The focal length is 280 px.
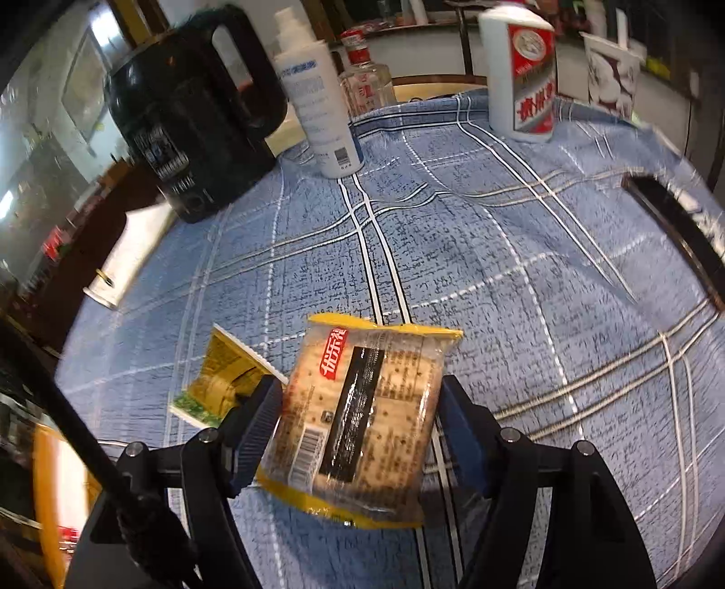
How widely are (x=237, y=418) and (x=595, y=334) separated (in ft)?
0.531

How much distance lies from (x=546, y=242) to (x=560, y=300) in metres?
0.041

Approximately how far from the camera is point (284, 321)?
0.543 ft

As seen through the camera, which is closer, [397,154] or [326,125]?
[326,125]

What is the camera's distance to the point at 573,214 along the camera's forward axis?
0.493ft

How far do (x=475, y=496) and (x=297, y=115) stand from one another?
284 millimetres

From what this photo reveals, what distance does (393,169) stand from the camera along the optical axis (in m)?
0.219

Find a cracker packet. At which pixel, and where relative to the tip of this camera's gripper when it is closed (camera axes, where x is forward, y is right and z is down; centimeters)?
(362, 417), offset (-2.6, 0.0, 0.6)

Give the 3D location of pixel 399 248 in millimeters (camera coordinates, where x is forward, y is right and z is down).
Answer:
(168, 25, -36)

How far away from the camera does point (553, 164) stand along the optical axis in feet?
0.588

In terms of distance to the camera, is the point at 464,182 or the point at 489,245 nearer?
the point at 489,245

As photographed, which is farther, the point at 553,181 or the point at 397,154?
the point at 397,154

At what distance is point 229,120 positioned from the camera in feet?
0.740

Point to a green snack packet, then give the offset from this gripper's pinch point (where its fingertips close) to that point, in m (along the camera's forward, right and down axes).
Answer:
[217,385], offset (-0.013, -0.068, 0.001)

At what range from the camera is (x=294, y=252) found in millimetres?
198

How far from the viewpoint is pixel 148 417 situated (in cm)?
15.4

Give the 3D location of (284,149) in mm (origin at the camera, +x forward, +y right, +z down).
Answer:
(304, -94, -198)

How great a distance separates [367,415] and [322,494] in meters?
0.039

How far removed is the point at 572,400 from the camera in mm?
97
